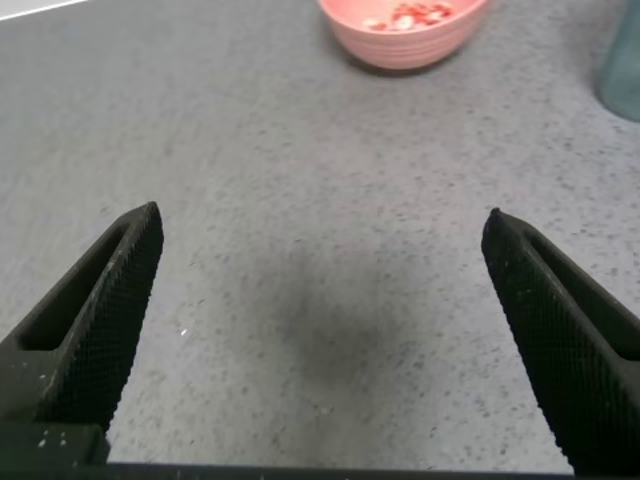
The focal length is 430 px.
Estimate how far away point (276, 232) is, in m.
0.359
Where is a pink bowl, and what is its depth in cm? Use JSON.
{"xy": [396, 51], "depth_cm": 34.0}
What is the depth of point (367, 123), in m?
0.383
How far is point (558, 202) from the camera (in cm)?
31.1
